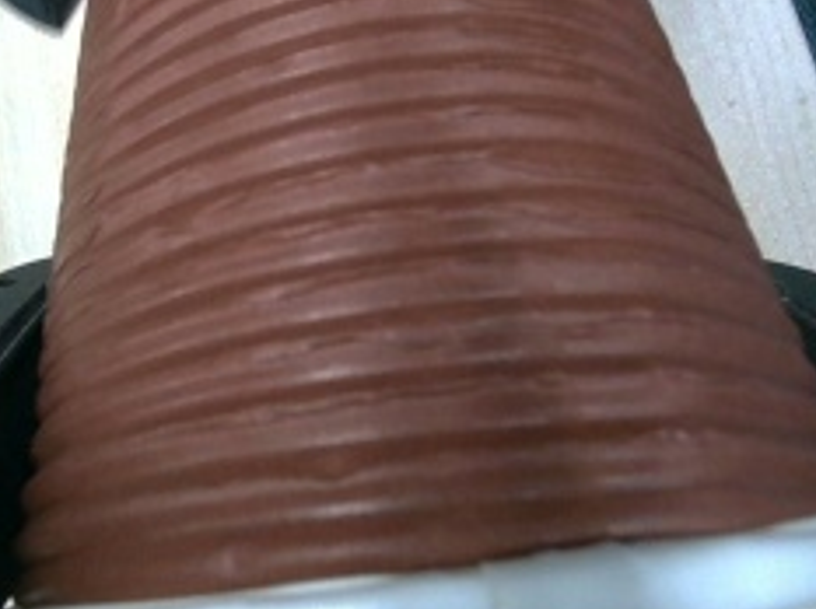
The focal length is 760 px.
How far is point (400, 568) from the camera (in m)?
0.045
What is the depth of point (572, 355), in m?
0.051
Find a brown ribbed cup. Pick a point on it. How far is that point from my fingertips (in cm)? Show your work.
Where the fingertips would meet: pixel (403, 289), depth ≈ 11.4 cm
Brown ribbed cup: pixel (425, 355), depth ≈ 5.0 cm
Forward = object depth - fingertip depth = 5.0 - 11.4 = -6.4 cm
Right of the fingertips ≈ -0.4 cm
Down from the fingertips ≈ 0.0 cm
Distance = √(forward² + right² + down²) = √((-6.4)² + (-0.4)² + 0.0²) = 6.4 cm
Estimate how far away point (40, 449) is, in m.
0.066
